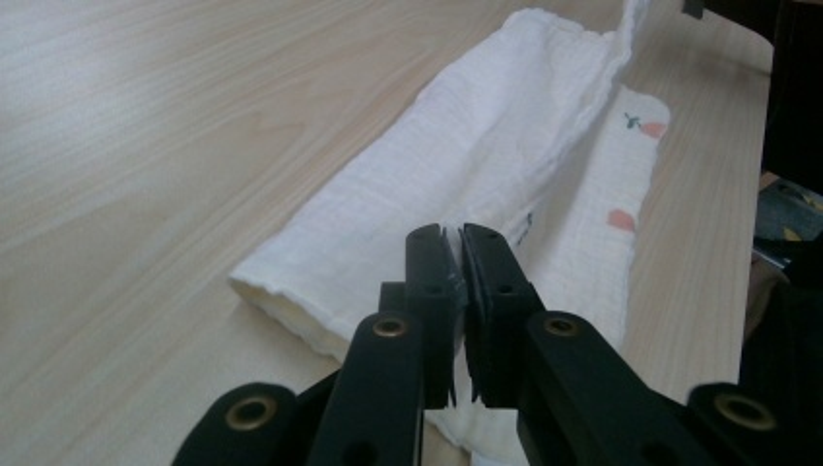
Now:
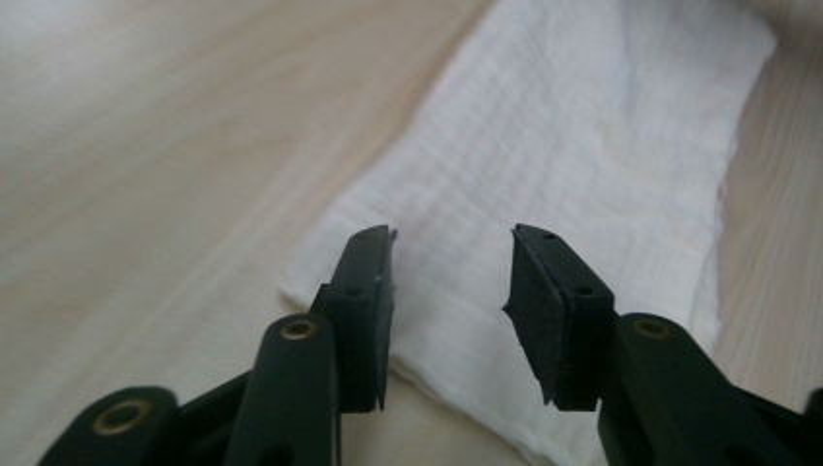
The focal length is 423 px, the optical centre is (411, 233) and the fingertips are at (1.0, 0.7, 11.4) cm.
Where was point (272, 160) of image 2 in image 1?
[289, 136]
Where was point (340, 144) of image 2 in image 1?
[336, 130]
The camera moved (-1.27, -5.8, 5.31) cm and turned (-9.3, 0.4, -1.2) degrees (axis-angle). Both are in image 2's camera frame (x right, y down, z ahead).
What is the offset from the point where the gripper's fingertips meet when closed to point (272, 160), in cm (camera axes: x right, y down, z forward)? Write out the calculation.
Match in image 1: (289, 136)
Lens distortion: small
Without the rotation = (289, 136) rotated by (9.3, -0.4, 1.2) degrees = (282, 57)
Parallax in y = 57 - 160 = -103 px
Pixels from centre = 57 - 233 = -176 px
Depth = (focal length * move down - pixels from centre * move ahead) / parallax = (423 * (-5.8) - (-176) * 5.31) / (-103) = (-2453.4 - (-934.56)) / (-103) = -1518.84 / (-103) = 14.7 cm
Right of the camera = (x - centre x) * depth / focal length = (272 - 411) * 14.7 / 423 = -4.8 cm
Down from the camera = (y - centre y) * depth / focal length = (160 - 233) * 14.7 / 423 = -2.5 cm
From the fingertips = (right, down, depth) - fingertips = (-4.8, -2.5, 14.7) - (1.0, 0.7, 11.4) = (-5.8, -3.2, 3.3) cm
Is that point where the fingertips would close? no
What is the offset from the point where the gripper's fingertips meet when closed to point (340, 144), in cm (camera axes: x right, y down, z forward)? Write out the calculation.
Match in image 1: (336, 130)
Lens distortion: small
Without the rotation = (336, 130) rotated by (9.3, -0.4, 1.2) degrees = (332, 52)
Parallax in y = 52 - 144 = -92 px
Pixels from centre = 52 - 233 = -181 px
Depth = (focal length * move down - pixels from centre * move ahead) / parallax = (423 * (-5.8) - (-181) * 5.31) / (-92) = (-2453.4 - (-961.11)) / (-92) = -1492.29 / (-92) = 16.2 cm
Right of the camera = (x - centre x) * depth / focal length = (340 - 411) * 16.2 / 423 = -2.7 cm
Down from the camera = (y - centre y) * depth / focal length = (144 - 233) * 16.2 / 423 = -3.4 cm
From the fingertips = (right, down, depth) - fingertips = (-2.7, -3.4, 16.2) - (1.0, 0.7, 11.4) = (-3.7, -4.1, 4.8) cm
Is that point where the fingertips would close? no
